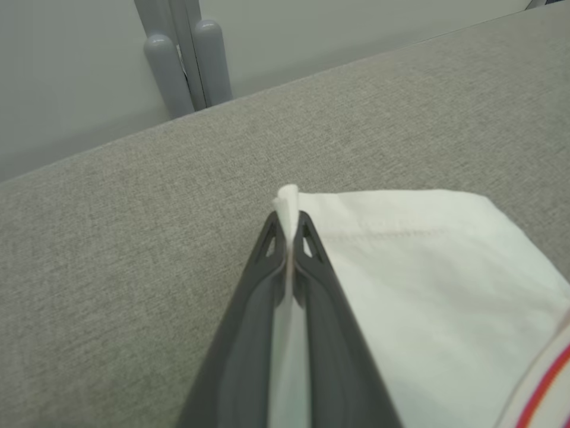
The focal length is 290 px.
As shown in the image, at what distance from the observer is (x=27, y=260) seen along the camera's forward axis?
0.377 ft

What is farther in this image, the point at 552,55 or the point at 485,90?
the point at 552,55

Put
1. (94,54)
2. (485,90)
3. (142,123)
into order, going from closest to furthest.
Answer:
(485,90) < (94,54) < (142,123)

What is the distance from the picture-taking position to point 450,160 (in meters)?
0.147

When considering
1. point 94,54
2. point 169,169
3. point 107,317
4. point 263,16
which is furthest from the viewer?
point 263,16

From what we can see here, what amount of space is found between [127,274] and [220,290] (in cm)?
3.8

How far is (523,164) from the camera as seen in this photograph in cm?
14.9

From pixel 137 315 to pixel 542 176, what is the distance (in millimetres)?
199

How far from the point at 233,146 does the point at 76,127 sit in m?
0.379

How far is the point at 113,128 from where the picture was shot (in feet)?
1.407

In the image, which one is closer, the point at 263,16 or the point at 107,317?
the point at 107,317

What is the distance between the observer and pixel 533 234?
128 millimetres

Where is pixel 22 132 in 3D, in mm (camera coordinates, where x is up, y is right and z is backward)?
(109, -354, -368)

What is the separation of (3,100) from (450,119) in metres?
0.470

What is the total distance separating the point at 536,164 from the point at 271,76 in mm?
430

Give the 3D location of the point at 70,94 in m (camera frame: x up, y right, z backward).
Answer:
(0.155, -0.278, -0.357)

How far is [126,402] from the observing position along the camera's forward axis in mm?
92

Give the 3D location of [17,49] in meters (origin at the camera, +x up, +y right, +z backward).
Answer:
(0.179, -0.291, -0.289)

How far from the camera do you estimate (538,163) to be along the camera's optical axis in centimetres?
15.0

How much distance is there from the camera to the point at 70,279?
0.362 feet

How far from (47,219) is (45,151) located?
38.0 cm

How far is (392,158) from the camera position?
14.7cm
